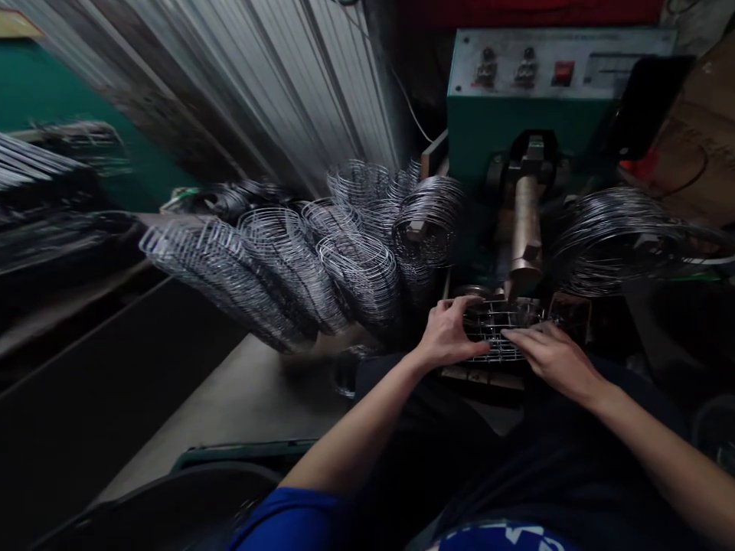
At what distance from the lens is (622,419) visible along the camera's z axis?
184mm

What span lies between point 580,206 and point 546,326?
0.343 m

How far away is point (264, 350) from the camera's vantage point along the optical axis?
1.207 m

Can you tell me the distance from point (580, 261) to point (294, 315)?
99.1 centimetres

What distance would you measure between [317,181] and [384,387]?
1531mm

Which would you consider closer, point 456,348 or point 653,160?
point 456,348

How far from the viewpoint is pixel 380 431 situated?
30.4cm

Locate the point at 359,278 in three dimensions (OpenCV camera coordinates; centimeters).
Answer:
(-1.5, 1.0, 66.3)

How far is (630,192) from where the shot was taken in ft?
1.043

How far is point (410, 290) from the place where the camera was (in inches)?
33.28

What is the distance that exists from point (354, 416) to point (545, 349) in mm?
257

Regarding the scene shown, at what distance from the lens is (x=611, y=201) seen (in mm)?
324

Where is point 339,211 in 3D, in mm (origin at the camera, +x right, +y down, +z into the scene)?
(-75, -258, 805)

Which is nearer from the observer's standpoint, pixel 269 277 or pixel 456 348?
pixel 456 348

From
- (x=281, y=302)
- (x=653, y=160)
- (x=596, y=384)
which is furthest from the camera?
(x=281, y=302)

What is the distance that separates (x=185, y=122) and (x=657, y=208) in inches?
74.94

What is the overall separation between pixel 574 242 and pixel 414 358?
366 mm

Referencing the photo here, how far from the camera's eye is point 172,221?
0.759 m

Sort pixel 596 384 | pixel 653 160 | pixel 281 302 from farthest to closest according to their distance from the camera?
pixel 281 302, pixel 653 160, pixel 596 384

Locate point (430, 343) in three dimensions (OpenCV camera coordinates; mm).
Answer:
(85, 125, 326)

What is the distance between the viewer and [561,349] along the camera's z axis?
0.232 meters

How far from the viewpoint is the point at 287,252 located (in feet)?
2.473

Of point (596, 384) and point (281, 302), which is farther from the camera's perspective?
point (281, 302)
